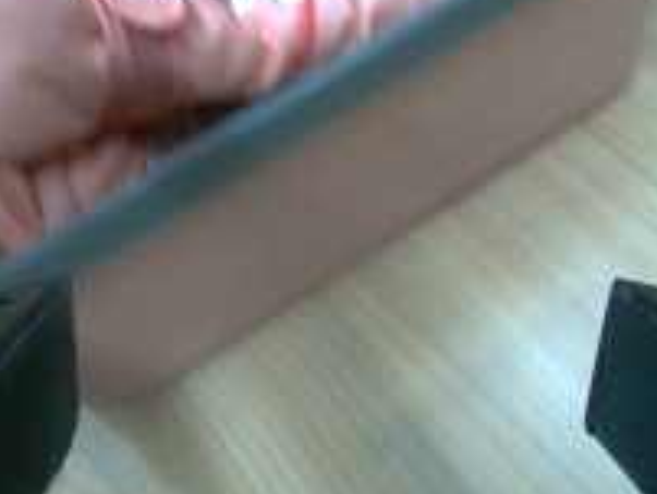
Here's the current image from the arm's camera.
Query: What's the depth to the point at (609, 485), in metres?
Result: That's 0.192 m.
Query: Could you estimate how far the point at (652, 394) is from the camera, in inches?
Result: The point at (652, 394) sits about 3.5 in away.
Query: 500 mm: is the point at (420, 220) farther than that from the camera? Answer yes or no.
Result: no
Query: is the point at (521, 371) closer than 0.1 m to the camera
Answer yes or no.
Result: no
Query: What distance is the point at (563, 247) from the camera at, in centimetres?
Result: That's 24.1 cm.
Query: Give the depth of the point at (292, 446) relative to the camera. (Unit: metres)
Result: Its depth is about 0.215 m.
